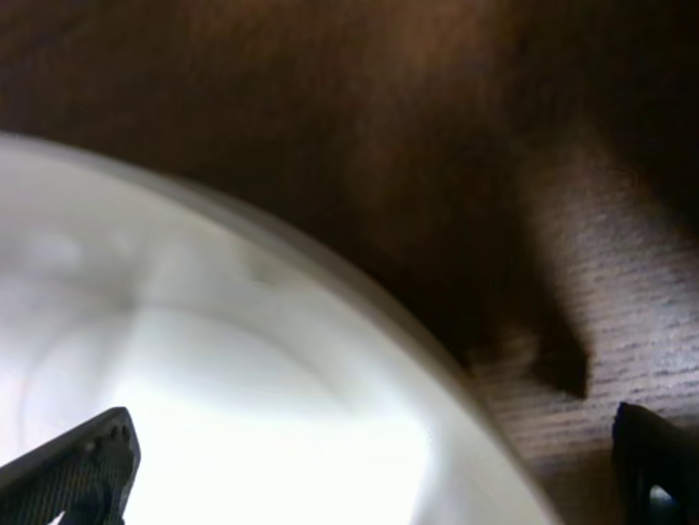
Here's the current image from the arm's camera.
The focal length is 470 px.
Operator: closest to cam between the surface at (673, 130) and the surface at (73, 168)?
Robot: the surface at (673, 130)
Operator: Less than 5.2 inches between the lens and the surface at (624, 330)? Reply YES or NO.
Robot: YES
Operator: Distance of the surface at (179, 235) from camera < 7.4 inches? Reply YES or NO.
Robot: YES
Operator: Work out how far the surface at (319, 282) is from the camera's viewpoint. I need it in inches. Roughly is fine.
Robot: 4 inches
Operator: What is the depth value of the surface at (382, 166)? I need it in inches. Roughly is fine.
Robot: 4 inches
Operator: Along the viewing direction, how far away is the surface at (261, 146)? I need it in inches. Roughly is fine.
Robot: 4 inches
Operator: How much distance lies between the surface at (179, 235) and the surface at (382, 166), point to point? I need it in inches. Roughly is fine.
Robot: 2 inches
